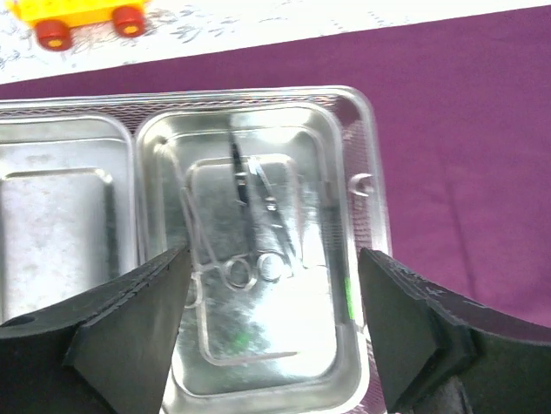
Seen from the camera, the tray @ column 361, row 129 lies at a depth of 278 mm.
Seen from the camera, the toy car @ column 85, row 14 lies at a depth of 312 mm.
distance from the cloth @ column 517, row 129 to the tray @ column 361, row 129 is roughly 192 mm
The vector from the toy car @ column 85, row 14 to the ringed tools @ column 248, row 227 has a length of 224 mm.
From the lens, the ringed tools @ column 248, row 227 is about 323 mm away.
